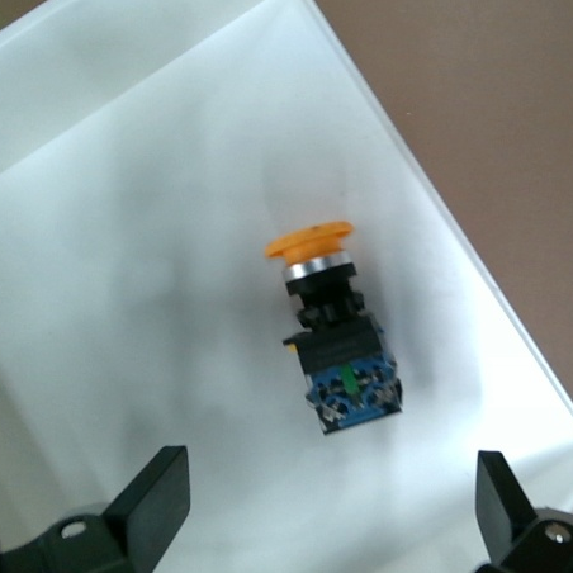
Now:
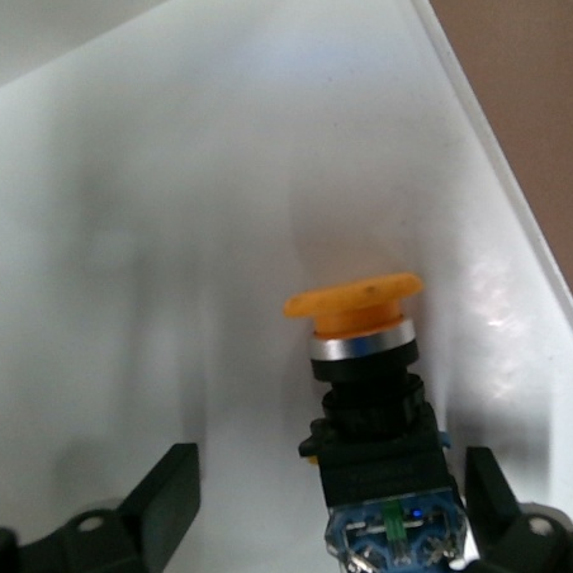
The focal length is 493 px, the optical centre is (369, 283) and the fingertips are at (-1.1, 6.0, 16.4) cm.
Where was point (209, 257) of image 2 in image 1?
[216, 237]
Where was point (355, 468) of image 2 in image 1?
[319, 347]
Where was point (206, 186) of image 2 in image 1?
[207, 189]
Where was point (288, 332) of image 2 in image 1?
[272, 274]
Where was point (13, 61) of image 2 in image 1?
[69, 115]
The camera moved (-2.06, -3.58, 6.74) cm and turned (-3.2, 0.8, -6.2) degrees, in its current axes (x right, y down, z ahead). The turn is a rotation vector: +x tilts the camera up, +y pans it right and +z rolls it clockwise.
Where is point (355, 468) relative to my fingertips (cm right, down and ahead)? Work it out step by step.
Same point in image 1: (319, 347)
Lens distortion: small
With the camera's turn undone = (319, 347) rotated by (3.2, -0.8, 6.2) degrees = (307, 313)
Disparity in y = 313 - 468 = -155 px
Pixels from centre = 313 - 283 = 30 px
Depth = (focal length * move down - pixels from centre * move ahead) / disparity = (493 * (-3.58) - 30 * 6.74) / (-155) = (-1764.94 - 202.2) / (-155) = -1967.14 / (-155) = 12.7 cm
Right of the camera = (x - centre x) * depth / focal length = (355 - 369) * 12.7 / 493 = -0.4 cm
Down from the camera = (y - centre y) * depth / focal length = (468 - 283) * 12.7 / 493 = 4.8 cm
From the fingertips = (right, down, depth) - fingertips = (-0.4, 4.8, 12.7) - (-1.1, 6.0, 16.4) = (0.7, -1.2, -3.7) cm
Between the fingers? maybe
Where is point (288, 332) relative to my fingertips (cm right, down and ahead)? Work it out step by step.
Same point in image 1: (272, 274)
Lens distortion: small
With the camera's turn undone = (272, 274) rotated by (3.2, -0.8, 6.2) degrees = (268, 236)
Disparity in y = 236 - 332 = -96 px
Pixels from centre = 236 - 283 = -47 px
Depth = (focal length * move down - pixels from centre * move ahead) / disparity = (493 * (-3.58) - (-47) * 6.74) / (-96) = (-1764.94 - (-316.78)) / (-96) = -1448.16 / (-96) = 15.1 cm
Right of the camera = (x - centre x) * depth / focal length = (288 - 369) * 15.1 / 493 = -2.5 cm
Down from the camera = (y - centre y) * depth / focal length = (332 - 283) * 15.1 / 493 = 1.5 cm
From the fingertips = (right, down, depth) - fingertips = (-2.5, 1.5, 15.1) - (-1.1, 6.0, 16.4) = (-1.4, -4.5, -1.3) cm
Between the fingers? no
